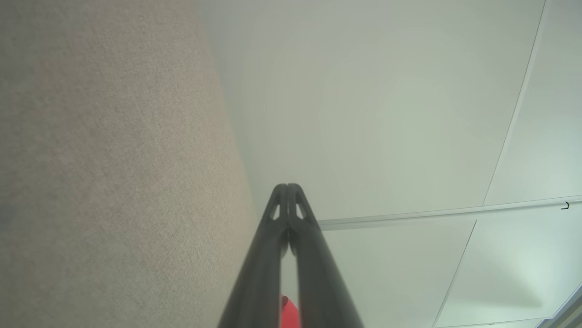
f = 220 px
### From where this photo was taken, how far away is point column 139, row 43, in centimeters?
It's about 20cm away.

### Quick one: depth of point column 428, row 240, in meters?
1.04m or so.

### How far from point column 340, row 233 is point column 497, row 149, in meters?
It's about 0.68m.

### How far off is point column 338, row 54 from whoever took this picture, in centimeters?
I'd estimate 64cm.

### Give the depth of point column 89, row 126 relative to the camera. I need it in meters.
I'd say 0.14m.

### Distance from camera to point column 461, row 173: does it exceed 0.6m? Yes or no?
Yes

